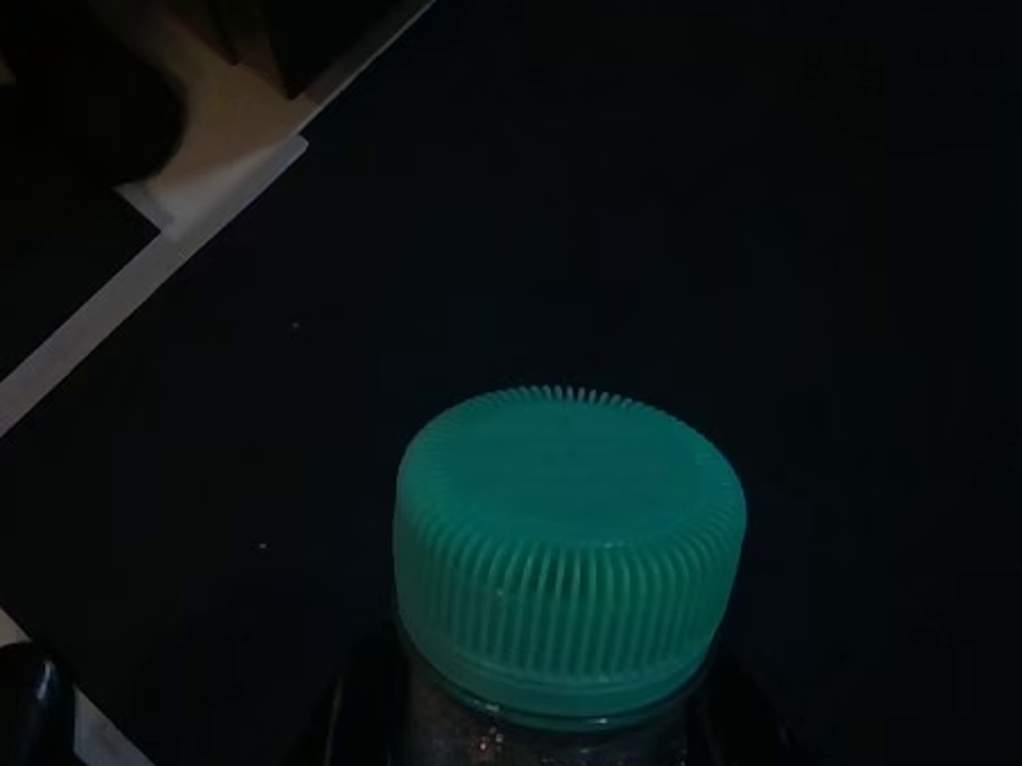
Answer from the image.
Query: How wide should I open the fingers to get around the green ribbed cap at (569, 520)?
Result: 2.6 centimeters
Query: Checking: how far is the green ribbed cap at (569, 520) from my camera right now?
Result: 6.6 centimeters
